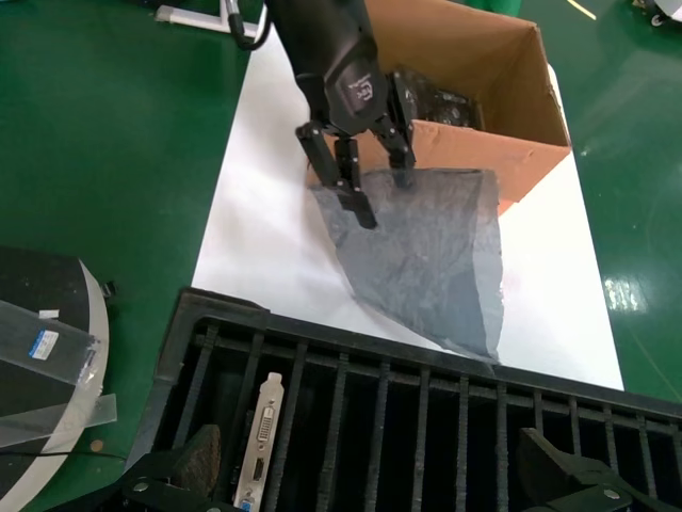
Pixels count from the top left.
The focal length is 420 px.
Please estimate how far the spot at (547, 21) lies from the container located at (321, 351).
a) 122.6 cm b) 264.6 cm
Answer: b
What's the distance from my viewpoint to the spot at (80, 25)?
a) 39.9 cm b) 78.4 cm c) 154.2 cm
Answer: c
Camera distance of the round grey stand located at (62, 306)?
a) 43.2 cm b) 87.7 cm c) 361.3 cm d) 178.0 cm
Answer: b
How far apart are the spot at (244, 325) and the round grey stand located at (62, 306) in real space, point to point?
a) 132.4 cm b) 73.2 cm c) 239.4 cm
Answer: b
Estimate the distance that separates the spot at (80, 25) and the spot at (221, 270).
a) 34.2 cm b) 73.6 cm c) 158.4 cm d) 341.0 cm
Answer: c
Estimate depth: the container located at (321, 351).
a) 37.9 cm b) 21.9 cm
Answer: a
